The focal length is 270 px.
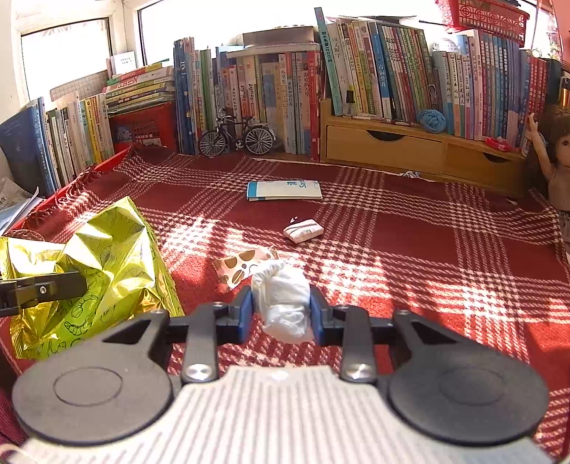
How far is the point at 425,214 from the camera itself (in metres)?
0.375

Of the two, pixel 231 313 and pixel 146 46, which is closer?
pixel 231 313

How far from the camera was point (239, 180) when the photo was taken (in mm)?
484

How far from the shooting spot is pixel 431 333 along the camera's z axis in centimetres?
7.3

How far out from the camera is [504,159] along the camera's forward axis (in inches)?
15.95

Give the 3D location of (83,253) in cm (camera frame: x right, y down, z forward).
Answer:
(-15.8, 1.8, 17.4)

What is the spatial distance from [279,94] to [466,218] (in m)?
0.447

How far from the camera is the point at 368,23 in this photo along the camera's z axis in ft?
1.370

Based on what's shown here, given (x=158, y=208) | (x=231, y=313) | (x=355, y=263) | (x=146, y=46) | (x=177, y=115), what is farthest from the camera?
(x=146, y=46)

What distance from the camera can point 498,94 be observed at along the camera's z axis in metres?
0.370

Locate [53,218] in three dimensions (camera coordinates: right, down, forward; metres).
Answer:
(-0.439, -0.024, 0.384)

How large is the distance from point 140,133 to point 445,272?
743 millimetres

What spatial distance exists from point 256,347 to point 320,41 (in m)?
0.555

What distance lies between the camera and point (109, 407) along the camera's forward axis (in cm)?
3.8

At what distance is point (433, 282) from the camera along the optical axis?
26.9 centimetres

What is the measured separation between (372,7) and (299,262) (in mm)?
601

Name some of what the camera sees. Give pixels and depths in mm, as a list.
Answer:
- crumpled white tissue (282, 298): 132 mm
- small white packet (302, 230): 335 mm
- toy bicycle (238, 137): 606 mm
- spotted wrapper (243, 265): 300 mm
- blue-and-white booklet (284, 189): 432 mm

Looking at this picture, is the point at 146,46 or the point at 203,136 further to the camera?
the point at 146,46
